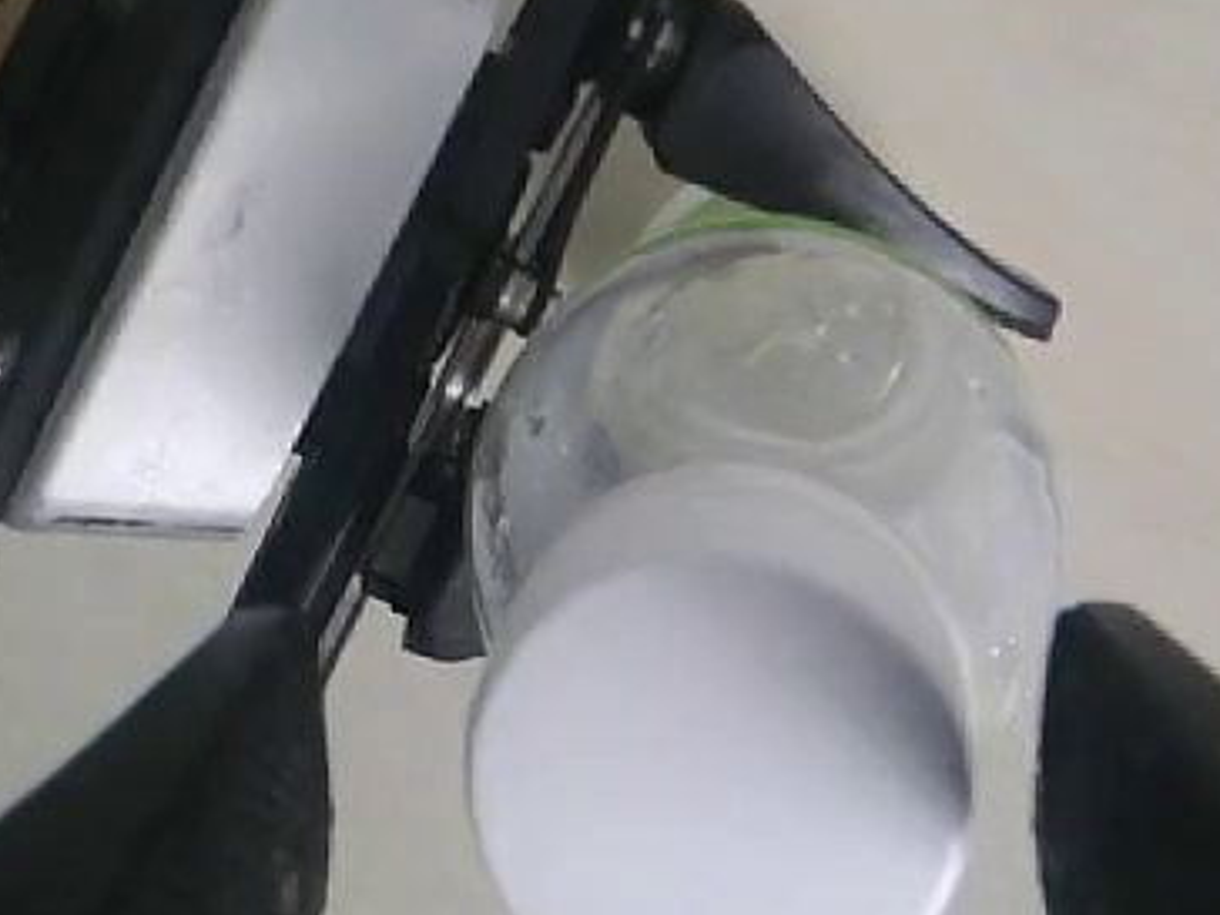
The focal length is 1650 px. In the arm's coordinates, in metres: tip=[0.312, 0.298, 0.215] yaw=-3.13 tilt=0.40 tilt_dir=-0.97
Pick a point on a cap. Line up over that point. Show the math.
Cap: at (715, 792)
Where the gripper would land: (705, 713)
Error right in the picture ~ 0.001 m
Error up in the picture ~ -0.006 m
Picture right, in the arm's axes = (cos(yaw), sin(yaw)) = (cos(-3.13), sin(-3.13)) = (-1.000, -0.012)
Picture up, in the arm's axes = (-sin(yaw), cos(yaw)) = (0.012, -1.000)
Move = error right * picture right + error up * picture up = 0.001 * (-1.000, -0.012) + (-0.006) * (0.012, -1.000) = (-0.001, 0.006) m
Target = tip + move = (0.312, 0.298) + (-0.001, 0.006) = (0.311, 0.304) m
Distance to move = sqrt((-0.001)**2 + 0.006**2) = 0.006 m
Lined up to begin with (within 0.02 m)? 0.006 < 0.02, so yes
